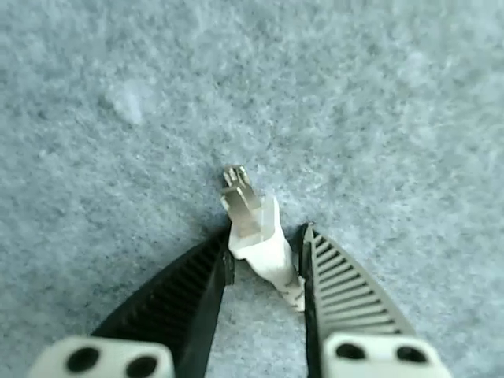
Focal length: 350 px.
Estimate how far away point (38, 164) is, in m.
0.121
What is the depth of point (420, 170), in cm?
11.8
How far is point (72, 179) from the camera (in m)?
0.124
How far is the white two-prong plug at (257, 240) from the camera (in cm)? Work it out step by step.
Real span ≈ 1.7 cm
Endpoints: (230, 250), (282, 233)
Span in the image = sqrt((282 - 230)^2 + (250 - 233)^2) = 55 px
Distance = focal length * real span / span in the image = 350 * 1.7 / 55 = 10.8 cm
